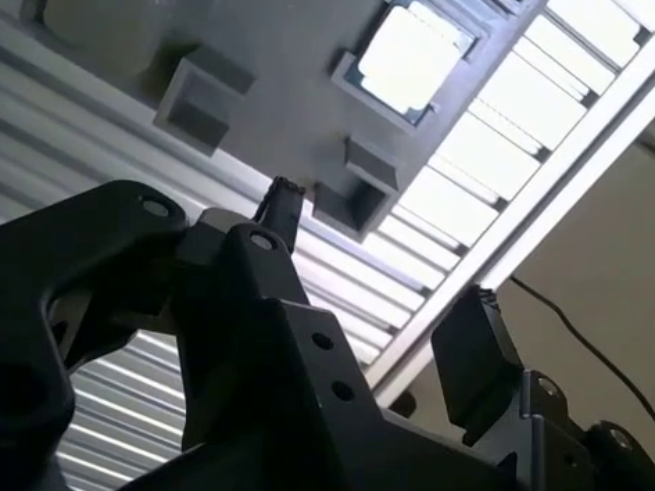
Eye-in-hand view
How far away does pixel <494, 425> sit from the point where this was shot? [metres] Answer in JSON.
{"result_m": 0.108}
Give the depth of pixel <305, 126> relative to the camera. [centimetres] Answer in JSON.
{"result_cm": 31.9}
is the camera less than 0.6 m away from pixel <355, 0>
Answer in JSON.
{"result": true}
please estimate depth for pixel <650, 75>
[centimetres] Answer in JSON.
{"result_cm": 30.6}
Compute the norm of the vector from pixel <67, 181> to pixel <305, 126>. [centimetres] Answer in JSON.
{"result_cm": 15.2}
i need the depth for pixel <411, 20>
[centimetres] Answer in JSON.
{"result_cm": 27.6}
